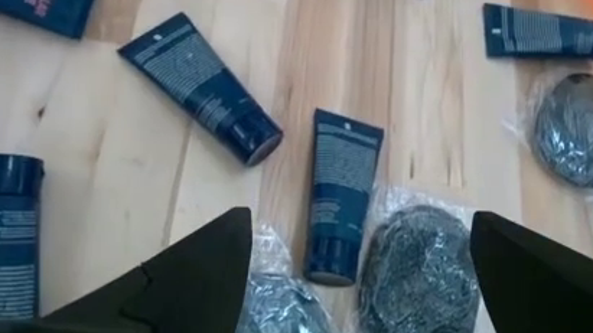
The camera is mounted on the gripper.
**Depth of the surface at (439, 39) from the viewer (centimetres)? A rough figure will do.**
~33 centimetres

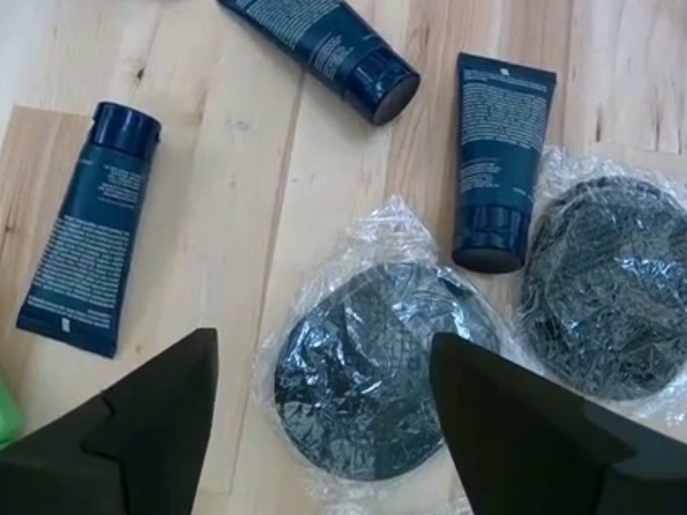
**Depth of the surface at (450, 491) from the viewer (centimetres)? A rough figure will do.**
~22 centimetres

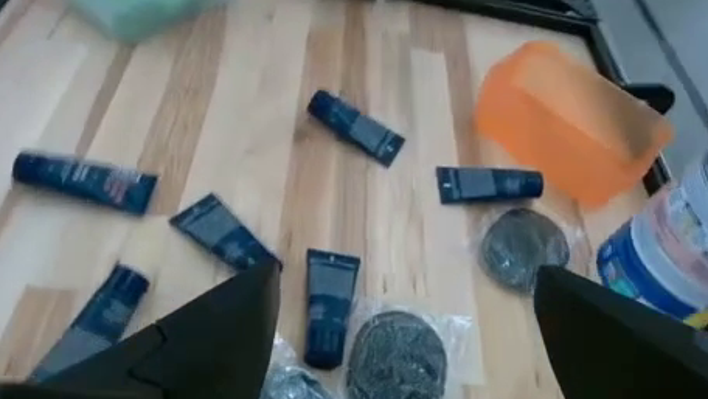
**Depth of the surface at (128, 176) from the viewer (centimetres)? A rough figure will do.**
~43 centimetres

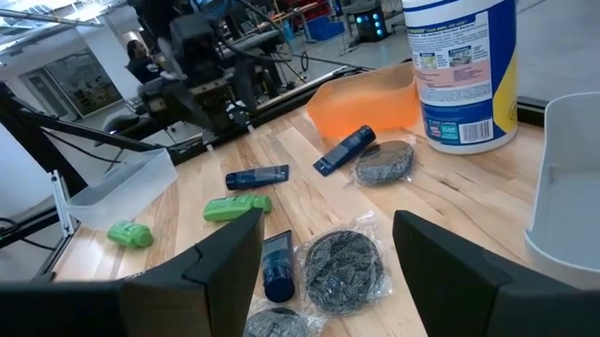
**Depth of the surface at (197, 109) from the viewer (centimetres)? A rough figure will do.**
~39 centimetres

